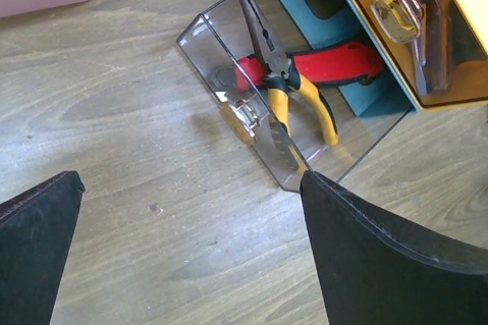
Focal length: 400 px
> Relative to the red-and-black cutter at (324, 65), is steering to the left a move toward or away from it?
away from
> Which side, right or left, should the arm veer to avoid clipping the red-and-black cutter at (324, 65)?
left
